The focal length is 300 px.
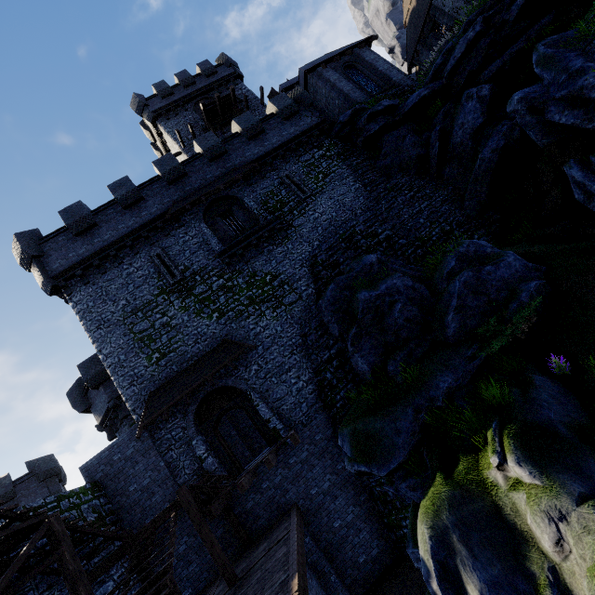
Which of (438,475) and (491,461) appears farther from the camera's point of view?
(438,475)

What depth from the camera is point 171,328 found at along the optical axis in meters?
15.5

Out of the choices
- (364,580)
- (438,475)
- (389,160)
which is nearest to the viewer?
(438,475)

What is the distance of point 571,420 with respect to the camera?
22.7 feet

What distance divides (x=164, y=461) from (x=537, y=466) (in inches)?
535

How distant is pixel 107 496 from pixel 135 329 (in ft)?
24.2

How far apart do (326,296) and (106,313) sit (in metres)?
11.7

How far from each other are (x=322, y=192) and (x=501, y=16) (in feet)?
43.2

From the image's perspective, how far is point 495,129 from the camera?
15664 mm

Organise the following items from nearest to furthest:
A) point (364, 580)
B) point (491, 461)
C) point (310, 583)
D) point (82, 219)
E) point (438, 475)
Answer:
1. point (491, 461)
2. point (438, 475)
3. point (310, 583)
4. point (364, 580)
5. point (82, 219)

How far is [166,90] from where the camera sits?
95.2 feet

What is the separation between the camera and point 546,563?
5578 mm

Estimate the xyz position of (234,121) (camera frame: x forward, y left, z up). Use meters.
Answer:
(19.73, 4.16, 11.69)

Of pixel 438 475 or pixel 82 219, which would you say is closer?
pixel 438 475

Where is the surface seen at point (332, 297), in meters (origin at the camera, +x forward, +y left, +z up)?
(13.70, -1.61, -0.02)

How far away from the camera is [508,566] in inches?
229

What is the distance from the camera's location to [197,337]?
15.4m

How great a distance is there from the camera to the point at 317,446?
13.5 m

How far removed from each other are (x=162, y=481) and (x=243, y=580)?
559 cm

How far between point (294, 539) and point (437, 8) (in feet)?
118

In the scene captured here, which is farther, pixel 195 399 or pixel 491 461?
pixel 195 399

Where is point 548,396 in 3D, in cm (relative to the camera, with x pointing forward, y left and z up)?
(754, -635, -251)

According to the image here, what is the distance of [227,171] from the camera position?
18.8 meters
